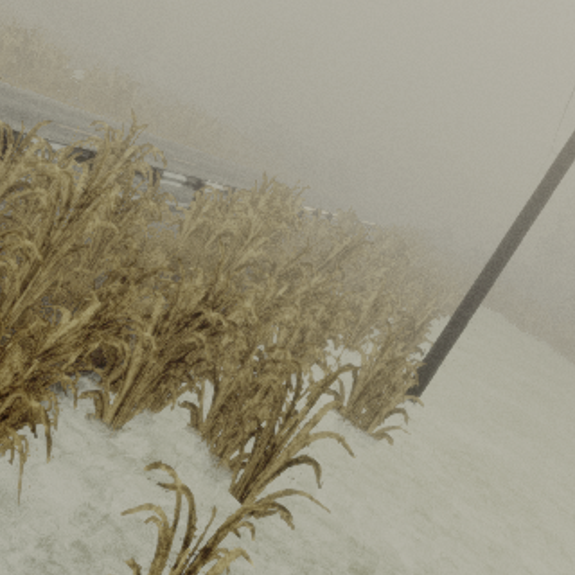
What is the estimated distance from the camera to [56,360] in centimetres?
429

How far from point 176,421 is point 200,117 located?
25.8m

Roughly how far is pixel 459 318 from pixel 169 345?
6.78 m

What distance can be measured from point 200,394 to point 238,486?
970 millimetres

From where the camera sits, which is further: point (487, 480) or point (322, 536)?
point (487, 480)

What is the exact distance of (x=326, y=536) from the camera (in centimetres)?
659

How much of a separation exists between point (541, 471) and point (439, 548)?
6.94 m

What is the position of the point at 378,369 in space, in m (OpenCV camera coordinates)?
(1.16, 0.99, 8.28)

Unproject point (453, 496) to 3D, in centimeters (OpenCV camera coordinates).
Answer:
(236, 292, 957)

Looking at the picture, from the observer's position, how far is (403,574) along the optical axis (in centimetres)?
689

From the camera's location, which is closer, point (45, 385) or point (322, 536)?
point (45, 385)

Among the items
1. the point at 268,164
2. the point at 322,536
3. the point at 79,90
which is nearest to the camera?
the point at 322,536

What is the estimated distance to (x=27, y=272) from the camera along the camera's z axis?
5.11 m

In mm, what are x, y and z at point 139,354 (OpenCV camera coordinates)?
(-1339, 553, 5204)

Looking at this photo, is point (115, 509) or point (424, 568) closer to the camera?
point (115, 509)

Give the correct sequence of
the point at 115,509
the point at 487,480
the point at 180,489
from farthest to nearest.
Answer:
1. the point at 487,480
2. the point at 115,509
3. the point at 180,489

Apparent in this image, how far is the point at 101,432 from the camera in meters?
5.43

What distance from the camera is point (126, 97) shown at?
25369 mm

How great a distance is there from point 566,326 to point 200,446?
32.2 meters

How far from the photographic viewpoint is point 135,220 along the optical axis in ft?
21.0

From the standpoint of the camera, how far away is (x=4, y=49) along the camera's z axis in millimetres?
17858

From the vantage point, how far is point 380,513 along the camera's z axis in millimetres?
7743

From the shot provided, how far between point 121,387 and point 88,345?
4.07 ft
